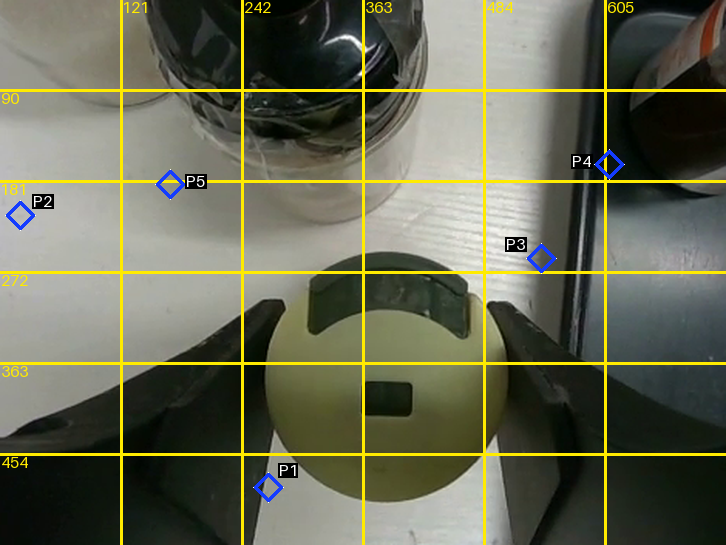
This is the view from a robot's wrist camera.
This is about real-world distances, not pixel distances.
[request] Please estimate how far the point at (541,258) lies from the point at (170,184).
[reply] 14.1 cm
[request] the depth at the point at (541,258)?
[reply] 22.4 cm
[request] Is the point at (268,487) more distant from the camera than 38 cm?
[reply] No
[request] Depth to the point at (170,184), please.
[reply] 22.7 cm
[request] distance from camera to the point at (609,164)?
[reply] 22.4 cm
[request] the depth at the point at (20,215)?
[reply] 22.7 cm
